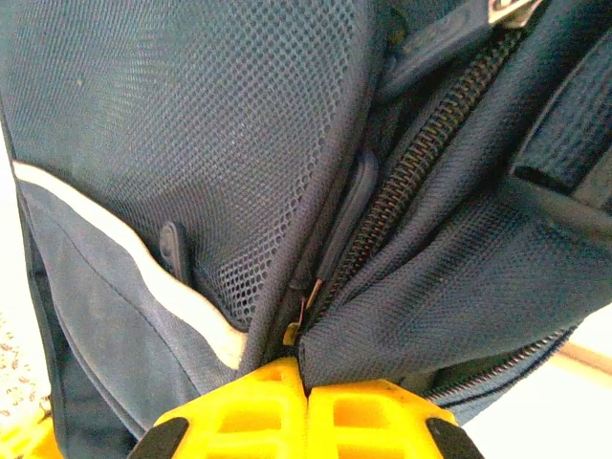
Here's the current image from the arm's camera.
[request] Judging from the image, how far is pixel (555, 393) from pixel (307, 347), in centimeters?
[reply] ~11.4 centimeters
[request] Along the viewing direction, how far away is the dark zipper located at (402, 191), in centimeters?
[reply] It's roughly 7.7 centimeters from the lens.
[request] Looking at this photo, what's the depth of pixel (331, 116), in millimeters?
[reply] About 78 millimeters.
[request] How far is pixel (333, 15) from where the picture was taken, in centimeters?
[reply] It's 7.6 centimeters away.
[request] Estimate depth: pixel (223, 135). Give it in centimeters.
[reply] The camera is 9.6 centimeters from pixel (223, 135).
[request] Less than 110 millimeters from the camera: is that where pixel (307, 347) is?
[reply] Yep
